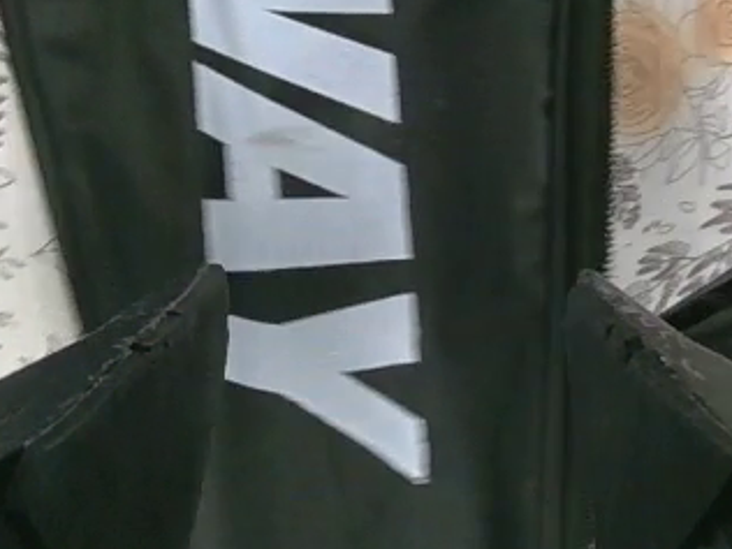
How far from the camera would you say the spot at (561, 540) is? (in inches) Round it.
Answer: 11 in
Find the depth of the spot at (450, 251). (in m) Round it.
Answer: 0.25 m
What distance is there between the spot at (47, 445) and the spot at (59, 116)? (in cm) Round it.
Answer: 16 cm
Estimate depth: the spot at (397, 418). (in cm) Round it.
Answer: 25 cm
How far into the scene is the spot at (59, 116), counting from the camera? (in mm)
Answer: 219 mm
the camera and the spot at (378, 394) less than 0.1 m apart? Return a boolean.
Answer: false
